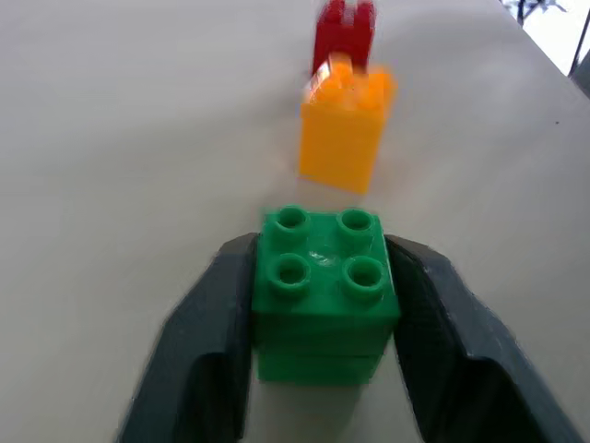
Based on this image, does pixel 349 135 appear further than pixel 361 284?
Yes

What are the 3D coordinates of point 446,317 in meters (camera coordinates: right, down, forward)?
(0.027, 0.017, 0.064)

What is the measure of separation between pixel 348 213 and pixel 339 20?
0.436ft

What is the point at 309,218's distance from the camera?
91 millimetres

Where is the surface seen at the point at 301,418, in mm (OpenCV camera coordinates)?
(2, 46, 84)

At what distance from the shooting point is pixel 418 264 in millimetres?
77

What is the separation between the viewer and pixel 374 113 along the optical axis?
0.413 feet

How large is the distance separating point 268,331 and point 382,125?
0.269 ft

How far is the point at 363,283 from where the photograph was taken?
84mm

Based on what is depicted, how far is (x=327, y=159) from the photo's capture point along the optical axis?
0.144 metres

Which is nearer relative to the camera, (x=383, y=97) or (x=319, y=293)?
(x=319, y=293)

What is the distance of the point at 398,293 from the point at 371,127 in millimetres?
66

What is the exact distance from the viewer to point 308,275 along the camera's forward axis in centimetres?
7.9

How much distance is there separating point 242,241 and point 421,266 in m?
0.041

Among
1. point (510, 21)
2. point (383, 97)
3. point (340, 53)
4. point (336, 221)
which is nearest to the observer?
point (336, 221)

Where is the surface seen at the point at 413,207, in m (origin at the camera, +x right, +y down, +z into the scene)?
(0.046, -0.006, 0.141)

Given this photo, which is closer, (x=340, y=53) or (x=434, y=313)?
(x=434, y=313)

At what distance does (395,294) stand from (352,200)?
0.226 ft

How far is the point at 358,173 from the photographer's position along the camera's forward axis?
0.471 ft

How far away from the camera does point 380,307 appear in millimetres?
79

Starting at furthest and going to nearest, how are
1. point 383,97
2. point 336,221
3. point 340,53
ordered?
1. point 340,53
2. point 383,97
3. point 336,221

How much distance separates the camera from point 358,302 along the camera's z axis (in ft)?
0.259

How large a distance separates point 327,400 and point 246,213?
73 mm
